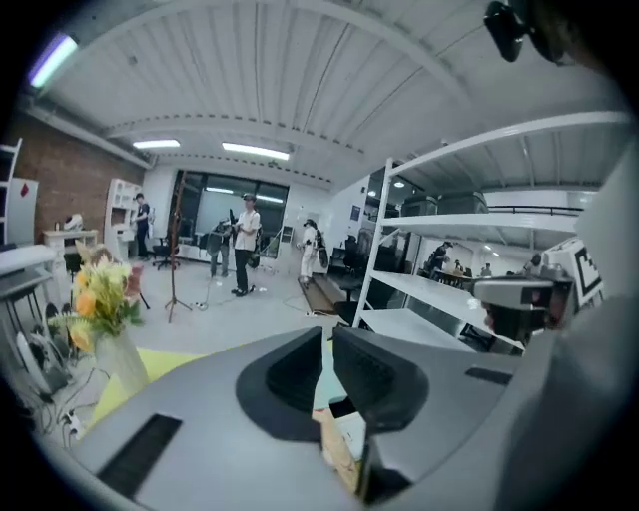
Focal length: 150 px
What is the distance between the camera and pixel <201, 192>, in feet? 11.3 ft from the camera.
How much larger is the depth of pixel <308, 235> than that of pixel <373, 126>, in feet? That's about 5.2 ft.
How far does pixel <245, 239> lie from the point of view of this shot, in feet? Maybe 7.7 ft.
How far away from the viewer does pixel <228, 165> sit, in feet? 10.9 ft.
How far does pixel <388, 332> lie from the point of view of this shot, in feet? 3.2 ft or so.
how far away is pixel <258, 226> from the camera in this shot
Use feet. 7.9 ft from the camera.
